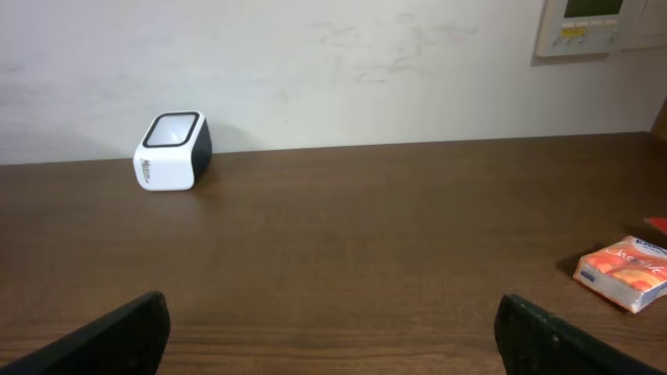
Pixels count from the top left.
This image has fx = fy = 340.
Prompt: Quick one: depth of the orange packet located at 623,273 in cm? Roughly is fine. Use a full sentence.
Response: Relative to the camera, the orange packet located at 623,273 sits at a depth of 29 cm.

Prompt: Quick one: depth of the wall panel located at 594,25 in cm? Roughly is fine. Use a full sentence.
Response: Relative to the camera, the wall panel located at 594,25 sits at a depth of 53 cm.

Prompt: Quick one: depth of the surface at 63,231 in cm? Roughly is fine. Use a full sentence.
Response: Relative to the camera, the surface at 63,231 sits at a depth of 44 cm.

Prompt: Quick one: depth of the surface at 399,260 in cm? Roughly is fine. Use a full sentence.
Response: Relative to the camera, the surface at 399,260 sits at a depth of 36 cm.

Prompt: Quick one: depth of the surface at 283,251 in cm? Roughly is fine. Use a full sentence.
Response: Relative to the camera, the surface at 283,251 sits at a depth of 38 cm.

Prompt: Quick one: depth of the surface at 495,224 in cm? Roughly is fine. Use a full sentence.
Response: Relative to the camera, the surface at 495,224 sits at a depth of 40 cm.

